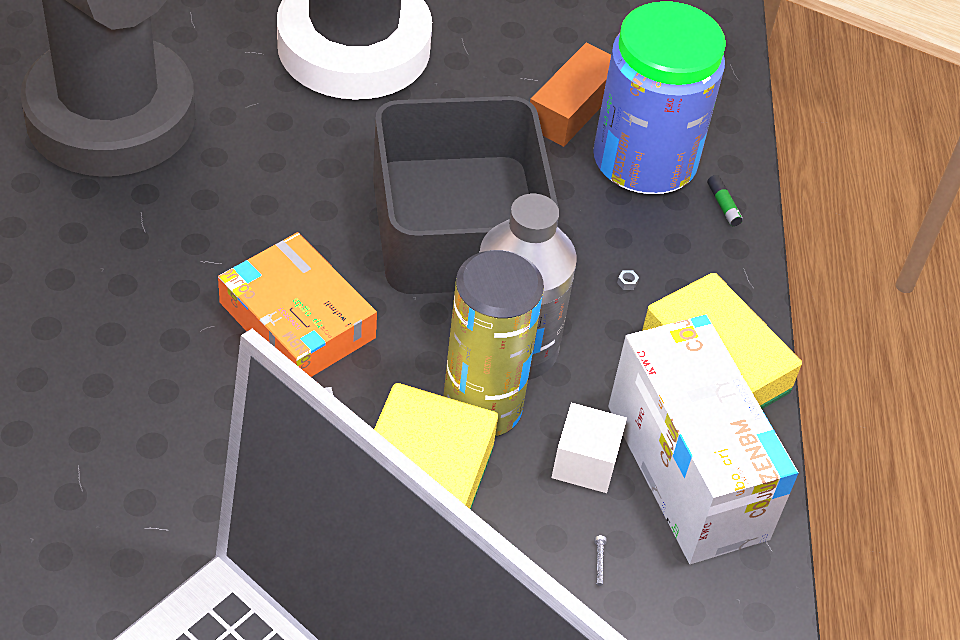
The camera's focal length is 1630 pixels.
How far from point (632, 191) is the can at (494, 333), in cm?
28 cm
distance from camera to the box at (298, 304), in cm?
108 cm
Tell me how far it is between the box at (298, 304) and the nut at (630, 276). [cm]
24 cm
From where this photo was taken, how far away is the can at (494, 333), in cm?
97 cm
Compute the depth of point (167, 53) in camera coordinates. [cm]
122 cm
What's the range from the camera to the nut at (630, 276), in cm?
116 cm
